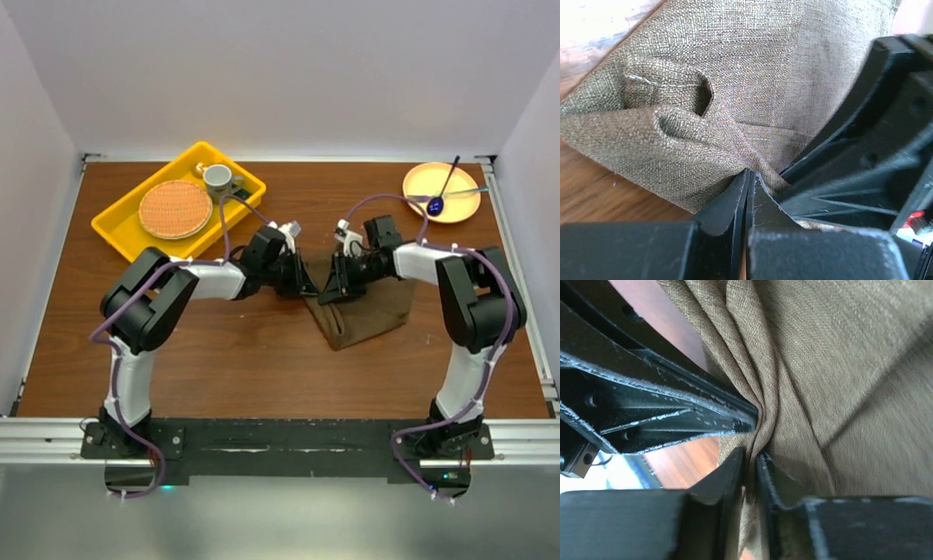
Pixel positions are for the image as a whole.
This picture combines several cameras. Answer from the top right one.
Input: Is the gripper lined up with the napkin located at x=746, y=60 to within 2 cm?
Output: no
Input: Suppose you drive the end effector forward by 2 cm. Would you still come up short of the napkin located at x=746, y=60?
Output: yes
